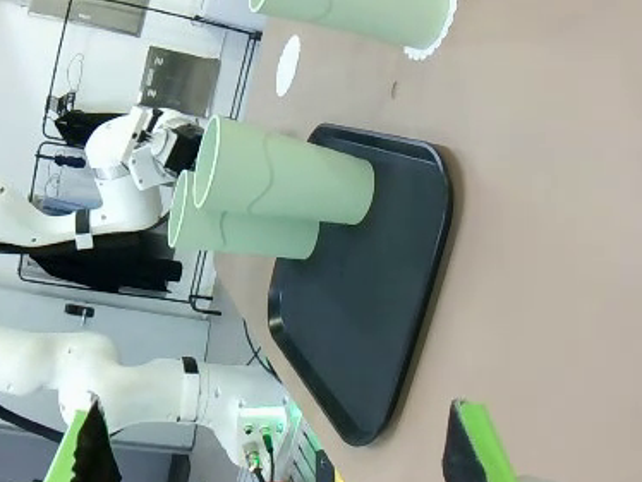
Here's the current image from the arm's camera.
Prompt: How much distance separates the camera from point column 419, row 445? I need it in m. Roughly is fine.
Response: 0.45

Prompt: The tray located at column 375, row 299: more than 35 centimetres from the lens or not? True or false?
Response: true

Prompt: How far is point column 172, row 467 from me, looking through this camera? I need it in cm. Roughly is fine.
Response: 477

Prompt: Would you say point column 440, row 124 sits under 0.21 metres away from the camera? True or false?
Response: false

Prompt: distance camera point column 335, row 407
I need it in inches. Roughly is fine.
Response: 23

